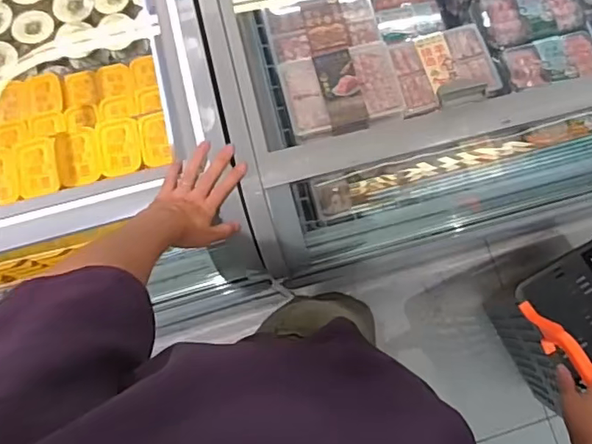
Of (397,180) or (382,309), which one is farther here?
(382,309)

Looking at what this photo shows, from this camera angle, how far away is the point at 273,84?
3.491 ft

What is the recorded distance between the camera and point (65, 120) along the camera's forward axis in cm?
127.9

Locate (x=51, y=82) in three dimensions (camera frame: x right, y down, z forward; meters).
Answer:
(-0.591, -0.346, 1.347)

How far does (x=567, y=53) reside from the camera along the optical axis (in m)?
1.076

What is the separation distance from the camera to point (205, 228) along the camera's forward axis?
2.470 feet

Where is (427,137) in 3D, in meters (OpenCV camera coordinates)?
(0.215, -0.139, 0.822)

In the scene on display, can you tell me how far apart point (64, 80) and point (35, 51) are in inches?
5.65

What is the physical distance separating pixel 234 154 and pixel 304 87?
312 mm

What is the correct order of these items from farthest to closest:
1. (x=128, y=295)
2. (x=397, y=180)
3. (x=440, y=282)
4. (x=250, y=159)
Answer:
(x=440, y=282) > (x=397, y=180) > (x=250, y=159) > (x=128, y=295)

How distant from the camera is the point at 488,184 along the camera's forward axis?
1.040m

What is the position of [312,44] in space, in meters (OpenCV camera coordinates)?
(0.036, -0.389, 1.115)

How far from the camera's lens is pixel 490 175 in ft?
3.405

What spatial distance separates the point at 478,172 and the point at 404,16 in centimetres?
49.9

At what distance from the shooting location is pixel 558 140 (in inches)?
40.32

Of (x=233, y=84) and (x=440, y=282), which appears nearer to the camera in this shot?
(x=233, y=84)

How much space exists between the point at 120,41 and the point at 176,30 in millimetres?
649

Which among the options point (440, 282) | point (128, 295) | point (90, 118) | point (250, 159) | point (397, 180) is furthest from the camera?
point (440, 282)

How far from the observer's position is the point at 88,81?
1355 mm

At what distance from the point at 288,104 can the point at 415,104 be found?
0.270m

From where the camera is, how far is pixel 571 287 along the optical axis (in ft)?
4.749

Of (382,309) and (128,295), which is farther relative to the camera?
(382,309)

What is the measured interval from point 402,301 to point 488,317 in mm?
259
